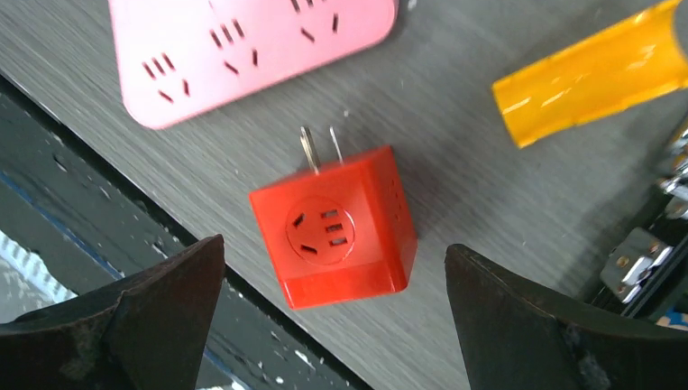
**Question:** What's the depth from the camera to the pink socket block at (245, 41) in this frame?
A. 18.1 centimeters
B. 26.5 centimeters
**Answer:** A.

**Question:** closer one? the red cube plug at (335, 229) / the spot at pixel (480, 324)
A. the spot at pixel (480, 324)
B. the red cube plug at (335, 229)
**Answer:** A.

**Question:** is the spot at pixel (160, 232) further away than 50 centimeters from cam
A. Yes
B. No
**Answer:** B.

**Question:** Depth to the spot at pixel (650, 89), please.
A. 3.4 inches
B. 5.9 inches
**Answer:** B.

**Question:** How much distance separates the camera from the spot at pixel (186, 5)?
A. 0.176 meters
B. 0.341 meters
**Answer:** A.

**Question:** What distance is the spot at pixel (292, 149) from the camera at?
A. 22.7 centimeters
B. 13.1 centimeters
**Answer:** A.

